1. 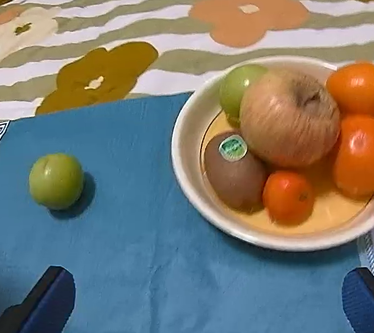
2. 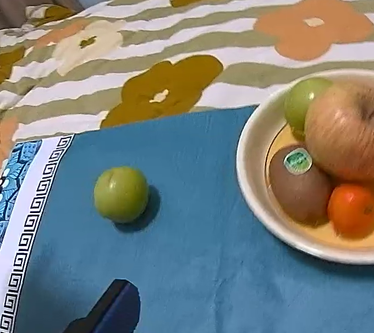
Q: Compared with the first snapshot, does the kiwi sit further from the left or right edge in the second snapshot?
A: Left
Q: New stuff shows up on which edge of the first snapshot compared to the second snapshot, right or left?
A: Right
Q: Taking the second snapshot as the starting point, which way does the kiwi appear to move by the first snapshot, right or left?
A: Left
